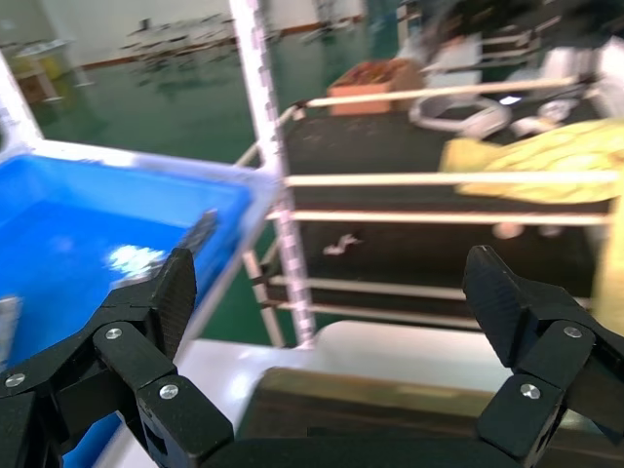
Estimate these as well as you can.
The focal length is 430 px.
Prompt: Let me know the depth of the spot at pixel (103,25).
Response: About 5.954 metres

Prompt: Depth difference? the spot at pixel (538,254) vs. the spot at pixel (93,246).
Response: About 0.849 metres

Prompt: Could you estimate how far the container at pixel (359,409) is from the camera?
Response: About 0.615 metres

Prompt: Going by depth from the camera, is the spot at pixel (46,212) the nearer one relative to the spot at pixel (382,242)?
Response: Yes

